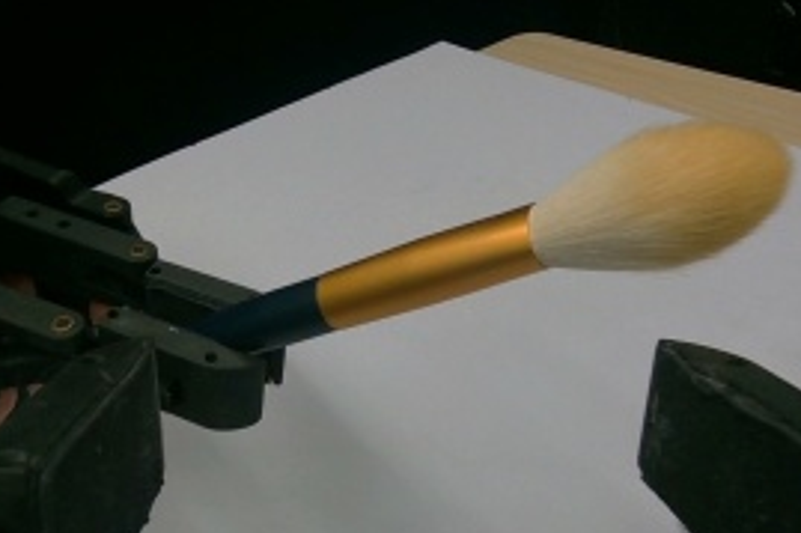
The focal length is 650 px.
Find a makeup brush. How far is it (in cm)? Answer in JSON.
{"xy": [677, 195], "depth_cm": 9.0}
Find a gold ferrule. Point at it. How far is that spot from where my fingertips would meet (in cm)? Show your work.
Where the fingertips would meet: at (395, 373), depth ≈ 11.2 cm
Gold ferrule: at (474, 254), depth ≈ 11.4 cm
Ahead = object depth − fingertip depth = 11.4 − 11.2 = 0.2 cm
Right of the fingertips ≈ 1.4 cm
Down from the fingertips ≈ -2.1 cm
Straight-line distance = √(ahead² + right² + down²) = √(0.2² + 1.4² + (-2.1)²) = 2.5 cm
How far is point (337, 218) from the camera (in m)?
0.39
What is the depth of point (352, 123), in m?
0.48
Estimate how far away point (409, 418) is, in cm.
26.4
